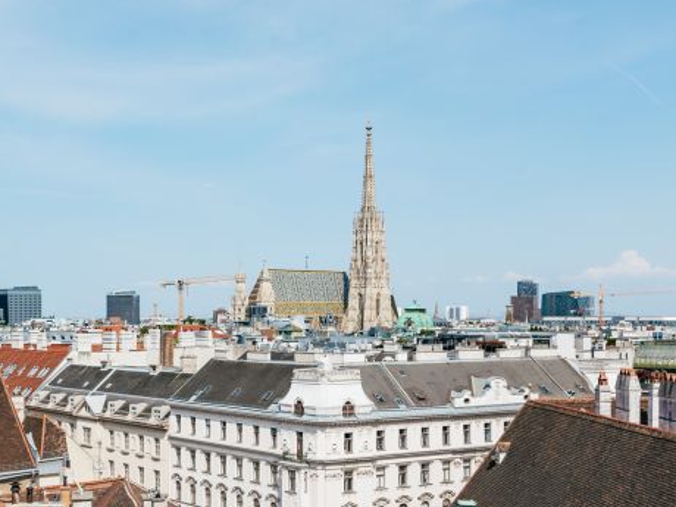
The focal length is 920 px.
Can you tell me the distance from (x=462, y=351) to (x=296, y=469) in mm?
26014

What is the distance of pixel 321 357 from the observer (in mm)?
66038

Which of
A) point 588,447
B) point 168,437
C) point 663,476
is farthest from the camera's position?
point 168,437

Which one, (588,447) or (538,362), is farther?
(538,362)

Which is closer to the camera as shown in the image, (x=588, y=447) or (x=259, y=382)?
(x=588, y=447)

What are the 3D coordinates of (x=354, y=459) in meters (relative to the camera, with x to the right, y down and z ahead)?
(1.07, 13.31, 59.10)

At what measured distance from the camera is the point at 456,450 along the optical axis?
213 feet

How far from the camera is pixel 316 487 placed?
190 feet

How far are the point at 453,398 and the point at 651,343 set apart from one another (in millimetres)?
22234

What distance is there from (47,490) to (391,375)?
32.1 metres

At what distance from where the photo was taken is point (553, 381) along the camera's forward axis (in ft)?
247

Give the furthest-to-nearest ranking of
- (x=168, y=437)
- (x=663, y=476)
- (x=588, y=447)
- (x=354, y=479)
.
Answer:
(x=168, y=437)
(x=354, y=479)
(x=588, y=447)
(x=663, y=476)

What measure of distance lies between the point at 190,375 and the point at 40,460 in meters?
29.0

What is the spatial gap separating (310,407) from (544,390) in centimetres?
2249

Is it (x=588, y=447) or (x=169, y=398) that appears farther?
(x=169, y=398)

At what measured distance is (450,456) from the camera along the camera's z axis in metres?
64.4

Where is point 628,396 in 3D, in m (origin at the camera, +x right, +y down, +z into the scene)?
(11.61, 5.81, 38.31)

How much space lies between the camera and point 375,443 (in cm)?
6073

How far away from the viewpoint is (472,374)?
7132 cm

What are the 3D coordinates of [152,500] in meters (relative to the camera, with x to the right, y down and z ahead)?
(-8.96, 11.94, 43.10)

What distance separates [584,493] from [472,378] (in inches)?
1543

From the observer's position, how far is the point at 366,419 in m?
60.0

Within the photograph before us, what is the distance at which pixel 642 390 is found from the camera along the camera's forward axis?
45.9 meters
